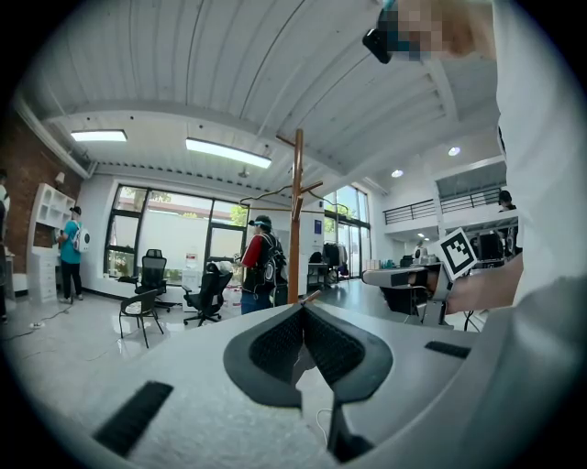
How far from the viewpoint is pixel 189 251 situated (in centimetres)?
236.3

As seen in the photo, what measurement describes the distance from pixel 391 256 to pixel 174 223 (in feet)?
30.739

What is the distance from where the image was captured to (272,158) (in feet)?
7.461

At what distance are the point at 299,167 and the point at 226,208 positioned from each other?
3.416m

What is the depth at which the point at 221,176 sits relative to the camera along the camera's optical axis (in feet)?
9.194

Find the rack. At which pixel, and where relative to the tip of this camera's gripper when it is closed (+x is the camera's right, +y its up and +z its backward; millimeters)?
(295, 230), offset (-10, 67, -336)

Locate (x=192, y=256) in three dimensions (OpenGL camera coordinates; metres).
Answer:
(-2.064, -0.424, -2.361)

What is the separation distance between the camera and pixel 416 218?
17.816ft

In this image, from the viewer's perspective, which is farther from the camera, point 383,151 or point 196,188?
point 196,188

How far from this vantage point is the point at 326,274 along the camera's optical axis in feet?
13.788

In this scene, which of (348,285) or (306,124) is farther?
(348,285)

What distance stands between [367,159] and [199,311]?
151.83 inches

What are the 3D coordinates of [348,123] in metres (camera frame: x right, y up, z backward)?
(0.684, 1.483, -1.484)

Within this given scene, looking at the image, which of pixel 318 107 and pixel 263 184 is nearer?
pixel 318 107

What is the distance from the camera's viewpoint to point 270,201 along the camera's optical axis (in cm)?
362.7

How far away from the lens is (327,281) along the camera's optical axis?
4.197 m

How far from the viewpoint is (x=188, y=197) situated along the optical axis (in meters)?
2.881

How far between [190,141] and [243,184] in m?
1.918
